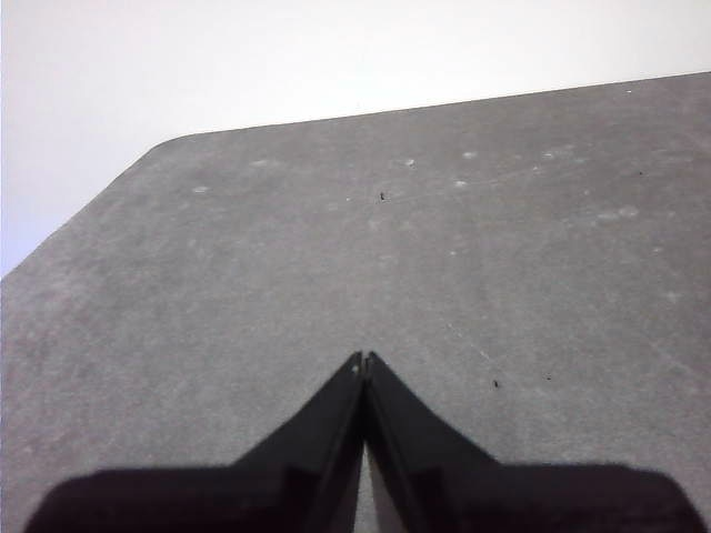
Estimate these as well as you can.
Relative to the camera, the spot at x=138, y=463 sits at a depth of 10.4 inches.
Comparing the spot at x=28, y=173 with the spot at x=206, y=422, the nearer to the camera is the spot at x=206, y=422.
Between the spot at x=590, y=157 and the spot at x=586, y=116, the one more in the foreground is the spot at x=590, y=157.
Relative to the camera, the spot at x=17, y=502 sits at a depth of 10.0 inches.
